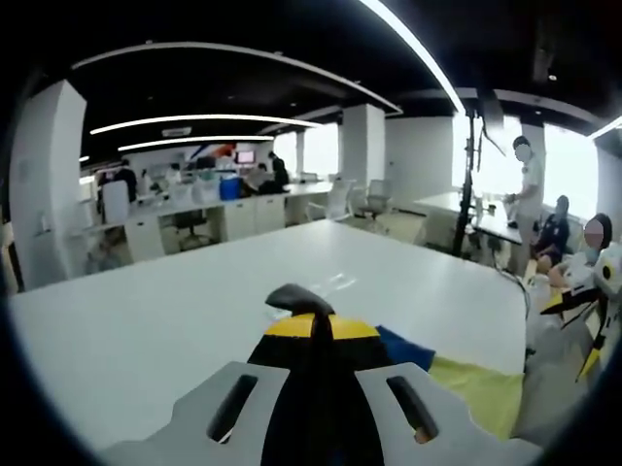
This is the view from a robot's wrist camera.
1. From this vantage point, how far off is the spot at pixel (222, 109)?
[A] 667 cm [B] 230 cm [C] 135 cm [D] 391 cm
D
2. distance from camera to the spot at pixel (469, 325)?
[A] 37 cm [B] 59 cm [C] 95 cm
A
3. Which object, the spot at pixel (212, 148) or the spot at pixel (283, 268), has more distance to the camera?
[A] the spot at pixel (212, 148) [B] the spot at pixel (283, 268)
A
